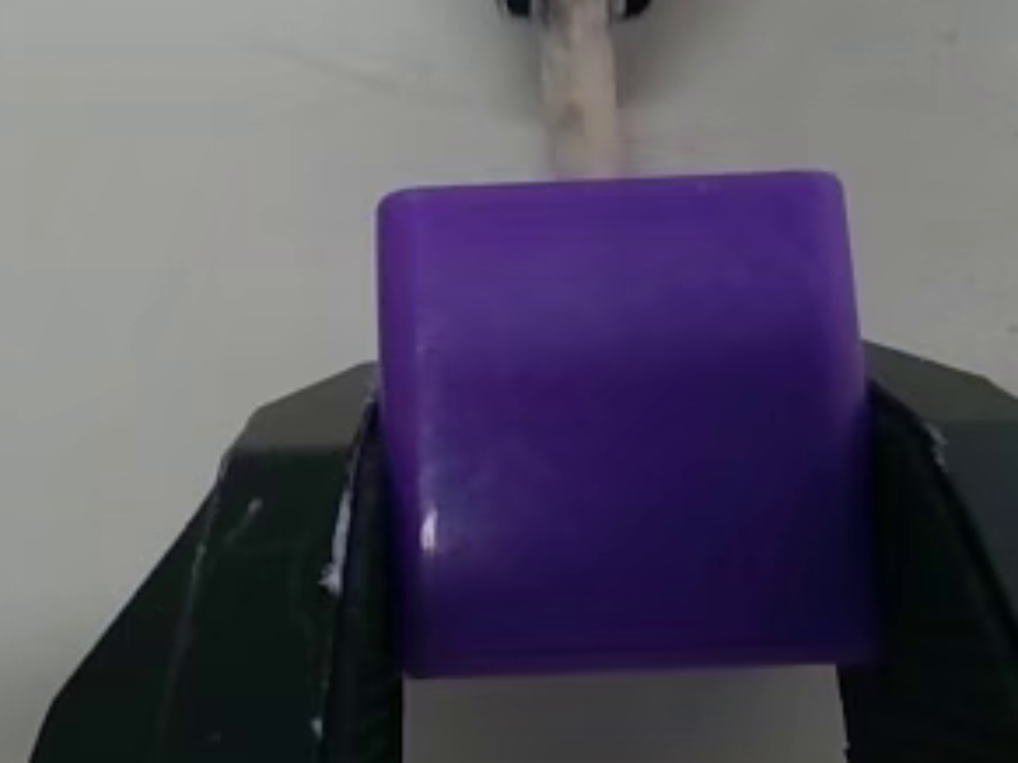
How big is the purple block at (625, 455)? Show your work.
Physical size ≈ 2.8 cm
Opposite edges: (616, 184), (633, 666)
Size in the image = √((633 − 616)² + (666 − 184)²) = 482 px
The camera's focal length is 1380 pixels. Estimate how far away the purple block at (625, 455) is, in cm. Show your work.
Distance = focal length × physical size / size in the image = 1380 × 2.8 / 482 = 8.0 cm
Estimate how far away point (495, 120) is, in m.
0.11
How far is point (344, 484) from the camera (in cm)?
7.5
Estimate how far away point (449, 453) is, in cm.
8.0
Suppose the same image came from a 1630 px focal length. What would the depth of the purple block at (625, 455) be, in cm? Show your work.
Distance = focal length × physical size / size in the image = 1630 × 2.8 / 482 = 9.5 cm
